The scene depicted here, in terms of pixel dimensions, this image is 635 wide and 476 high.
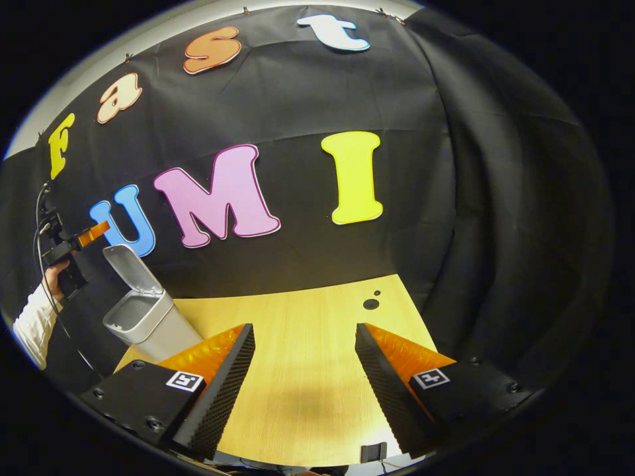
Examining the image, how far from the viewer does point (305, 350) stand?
519 mm

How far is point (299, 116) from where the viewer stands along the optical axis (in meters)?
0.47

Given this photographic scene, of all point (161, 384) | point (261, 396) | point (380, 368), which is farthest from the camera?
point (261, 396)

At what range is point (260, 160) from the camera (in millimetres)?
522

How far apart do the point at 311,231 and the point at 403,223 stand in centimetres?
29.7

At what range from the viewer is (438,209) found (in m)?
0.62

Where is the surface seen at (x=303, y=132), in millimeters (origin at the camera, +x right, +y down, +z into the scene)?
(-29, -311, 490)

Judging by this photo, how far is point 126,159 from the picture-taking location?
45.7 centimetres

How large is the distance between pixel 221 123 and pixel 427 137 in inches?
23.08

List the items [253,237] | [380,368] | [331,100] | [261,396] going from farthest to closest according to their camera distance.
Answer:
[253,237], [331,100], [261,396], [380,368]

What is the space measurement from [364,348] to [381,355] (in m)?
0.02

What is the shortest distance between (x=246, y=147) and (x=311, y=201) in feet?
0.83

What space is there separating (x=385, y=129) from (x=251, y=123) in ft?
1.19

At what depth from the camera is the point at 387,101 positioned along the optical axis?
44.9cm

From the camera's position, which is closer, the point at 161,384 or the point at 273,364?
the point at 161,384

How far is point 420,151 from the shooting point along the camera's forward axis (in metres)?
0.53

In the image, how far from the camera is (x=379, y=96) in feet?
1.45

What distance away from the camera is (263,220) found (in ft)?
2.03

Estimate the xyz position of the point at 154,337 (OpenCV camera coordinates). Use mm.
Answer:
(-414, 295, 370)

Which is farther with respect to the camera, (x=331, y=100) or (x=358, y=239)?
(x=358, y=239)

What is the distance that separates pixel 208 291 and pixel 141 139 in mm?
731

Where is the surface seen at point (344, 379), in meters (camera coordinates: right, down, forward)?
(0.078, 0.389, 0.407)

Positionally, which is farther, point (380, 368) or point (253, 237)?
point (253, 237)
